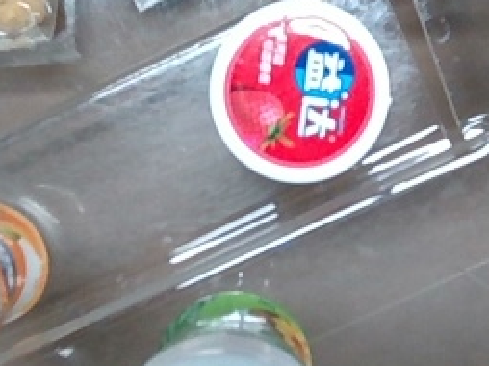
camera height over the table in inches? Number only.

15.6

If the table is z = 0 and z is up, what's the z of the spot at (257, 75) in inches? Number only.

6.7

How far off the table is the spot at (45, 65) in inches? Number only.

0.0

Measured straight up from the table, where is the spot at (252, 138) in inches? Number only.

6.7

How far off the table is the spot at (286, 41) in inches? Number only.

6.7

